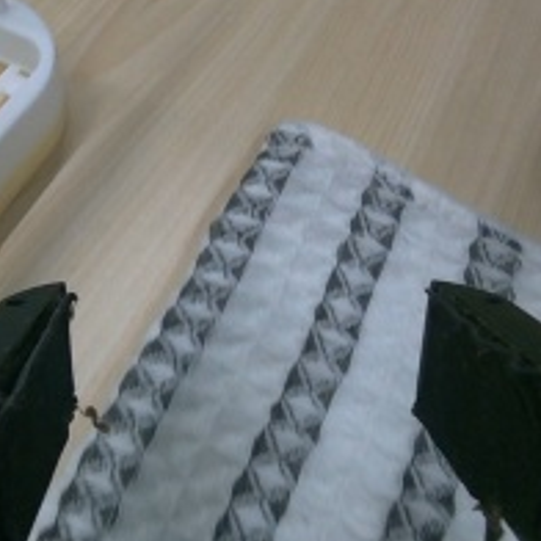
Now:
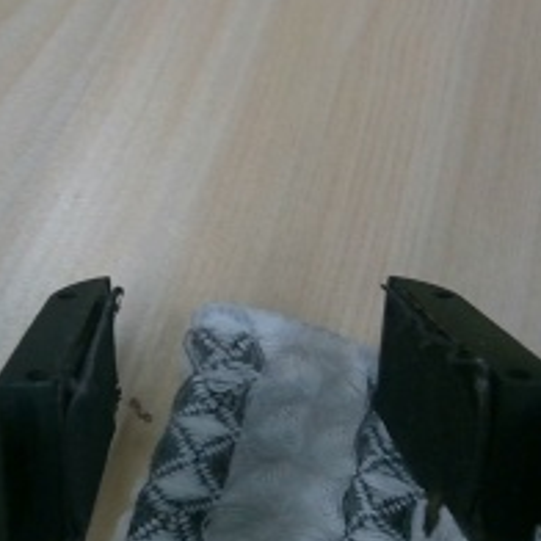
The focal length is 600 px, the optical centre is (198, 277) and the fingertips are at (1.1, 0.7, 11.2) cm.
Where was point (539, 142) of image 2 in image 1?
[513, 77]
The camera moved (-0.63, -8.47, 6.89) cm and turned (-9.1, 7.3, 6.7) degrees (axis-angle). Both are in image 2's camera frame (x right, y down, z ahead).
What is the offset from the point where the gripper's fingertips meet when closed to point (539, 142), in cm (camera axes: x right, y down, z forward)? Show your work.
Match in image 1: (513, 77)
Lens distortion: small
Without the rotation = (513, 77) rotated by (9.1, -7.3, -6.7) degrees = (409, -53)
Parallax in y = -53 − 142 = -195 px
Pixels from centre = -53 − 277 = -330 px
Depth = (focal length × move down − pixels from centre × move ahead) ÷ parallax = (600 × (-8.47) − (-330) × 6.89) ÷ (-195) = (-5082 − (-2273.7)) ÷ (-195) = -2808.3 ÷ (-195) = 14.4 cm
Right of the camera = (x − centre x) × depth ÷ focal length = (539 − 198) × 14.4 ÷ 600 = 8.2 cm
Down from the camera = (y − centre y) × depth ÷ focal length = (142 − 277) × 14.4 ÷ 600 = -3.2 cm
From the fingertips = (right, down, depth) − fingertips = (8.2, -3.2, 14.4) − (1.1, 0.7, 11.2) = (7.1, -3.9, 3.2) cm
Between the fingers? no
